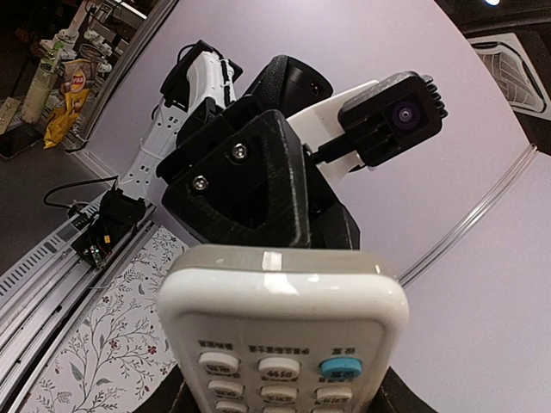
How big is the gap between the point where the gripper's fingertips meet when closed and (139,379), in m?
0.459

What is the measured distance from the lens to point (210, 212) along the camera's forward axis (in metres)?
0.099

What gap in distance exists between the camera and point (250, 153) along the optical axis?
115 mm

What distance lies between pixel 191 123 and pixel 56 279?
408mm

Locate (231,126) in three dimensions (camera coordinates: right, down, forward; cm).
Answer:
(-2.2, -3.7, 13.5)

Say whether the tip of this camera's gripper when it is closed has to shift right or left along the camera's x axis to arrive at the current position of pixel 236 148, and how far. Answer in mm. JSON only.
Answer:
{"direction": "left", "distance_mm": 18}

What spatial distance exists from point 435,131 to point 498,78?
257.2 centimetres

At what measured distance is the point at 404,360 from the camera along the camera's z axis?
67.8 cm

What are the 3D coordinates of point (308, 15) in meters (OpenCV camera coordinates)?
(0.075, -0.446, 0.592)

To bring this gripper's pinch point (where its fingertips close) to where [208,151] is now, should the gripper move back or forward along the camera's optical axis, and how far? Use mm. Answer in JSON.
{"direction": "forward", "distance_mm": 38}

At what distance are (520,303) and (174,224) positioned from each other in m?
0.929

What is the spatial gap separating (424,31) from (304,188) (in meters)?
0.758

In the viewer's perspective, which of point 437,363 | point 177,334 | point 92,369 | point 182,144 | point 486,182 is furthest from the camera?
point 486,182

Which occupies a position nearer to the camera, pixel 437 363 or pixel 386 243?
pixel 437 363

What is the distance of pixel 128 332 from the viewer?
1.504ft

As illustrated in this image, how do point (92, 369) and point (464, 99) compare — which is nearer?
point (92, 369)

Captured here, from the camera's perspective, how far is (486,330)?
0.536 m

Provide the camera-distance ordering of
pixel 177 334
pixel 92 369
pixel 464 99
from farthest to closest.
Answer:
pixel 464 99 > pixel 92 369 > pixel 177 334

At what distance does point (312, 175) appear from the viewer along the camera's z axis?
14.2cm

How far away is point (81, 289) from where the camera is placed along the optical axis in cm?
44.4

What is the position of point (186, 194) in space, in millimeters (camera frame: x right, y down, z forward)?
(-35, -4, 111)

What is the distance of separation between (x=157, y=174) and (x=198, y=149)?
0.027 metres

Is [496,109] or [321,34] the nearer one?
[321,34]

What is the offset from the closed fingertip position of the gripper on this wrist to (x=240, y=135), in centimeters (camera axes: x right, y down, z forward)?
(-1.6, -8.0, 2.2)

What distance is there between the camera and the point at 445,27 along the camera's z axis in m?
0.581

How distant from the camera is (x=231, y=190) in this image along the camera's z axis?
0.117 meters

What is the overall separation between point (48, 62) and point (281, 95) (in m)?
0.737
